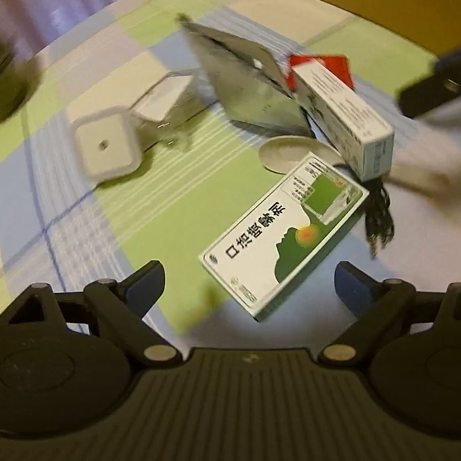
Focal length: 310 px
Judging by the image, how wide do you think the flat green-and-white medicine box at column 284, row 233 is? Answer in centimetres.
5.4 centimetres.
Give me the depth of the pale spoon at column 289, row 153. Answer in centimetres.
25.2 centimetres.
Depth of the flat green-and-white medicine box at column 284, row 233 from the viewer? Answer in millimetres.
196 millimetres.
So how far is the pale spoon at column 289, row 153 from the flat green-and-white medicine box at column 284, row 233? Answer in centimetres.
8.2 centimetres.
